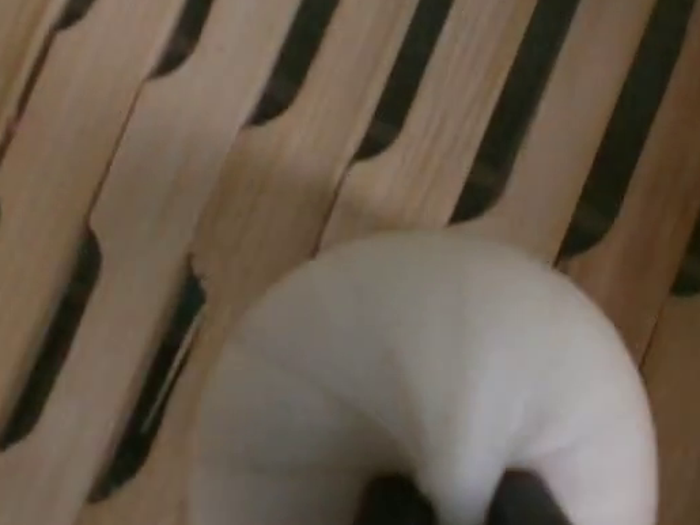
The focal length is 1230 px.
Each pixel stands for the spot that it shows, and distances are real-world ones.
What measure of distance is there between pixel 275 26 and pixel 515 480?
78 mm

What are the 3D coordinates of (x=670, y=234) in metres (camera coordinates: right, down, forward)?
(0.042, -0.004, 0.159)

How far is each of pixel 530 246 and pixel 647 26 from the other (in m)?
0.03

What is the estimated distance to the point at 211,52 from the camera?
0.542 feet

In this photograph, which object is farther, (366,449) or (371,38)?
(371,38)

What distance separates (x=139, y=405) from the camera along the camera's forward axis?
16.1 cm

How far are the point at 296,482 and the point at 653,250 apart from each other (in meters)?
0.07

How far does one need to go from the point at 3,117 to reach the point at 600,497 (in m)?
0.10

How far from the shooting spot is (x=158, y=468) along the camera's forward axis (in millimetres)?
159

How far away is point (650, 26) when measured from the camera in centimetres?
16.3

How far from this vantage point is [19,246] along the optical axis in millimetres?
165

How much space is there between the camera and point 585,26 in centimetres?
16.1

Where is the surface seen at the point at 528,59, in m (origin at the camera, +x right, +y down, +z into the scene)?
(0.024, -0.027, 0.162)

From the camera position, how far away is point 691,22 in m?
0.16

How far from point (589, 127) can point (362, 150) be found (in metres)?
0.03

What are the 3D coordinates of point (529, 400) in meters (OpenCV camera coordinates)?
(0.017, 0.013, 0.116)

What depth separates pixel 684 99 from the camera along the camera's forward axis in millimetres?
161

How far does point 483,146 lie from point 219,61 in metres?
0.04

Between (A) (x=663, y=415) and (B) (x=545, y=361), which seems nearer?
(B) (x=545, y=361)

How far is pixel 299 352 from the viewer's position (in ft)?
0.40

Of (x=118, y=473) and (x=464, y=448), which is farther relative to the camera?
(x=118, y=473)
